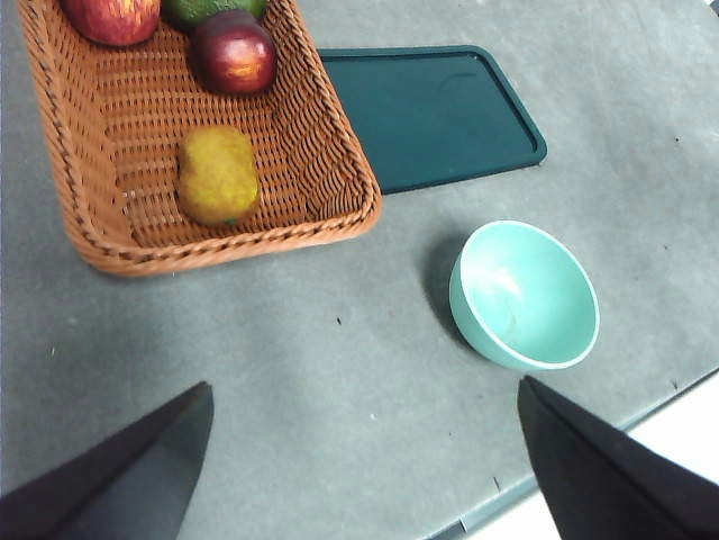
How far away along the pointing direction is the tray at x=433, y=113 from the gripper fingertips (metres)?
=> Around 0.436 m.
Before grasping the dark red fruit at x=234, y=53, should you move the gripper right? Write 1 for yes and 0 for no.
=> 0
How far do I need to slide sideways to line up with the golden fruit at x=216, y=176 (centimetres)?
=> Left: 9.9 cm.
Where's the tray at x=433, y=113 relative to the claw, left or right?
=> Right.
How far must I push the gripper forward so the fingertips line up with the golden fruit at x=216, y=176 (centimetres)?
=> Around 22.7 cm.
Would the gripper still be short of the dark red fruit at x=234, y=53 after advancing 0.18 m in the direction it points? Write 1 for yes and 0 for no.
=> 1
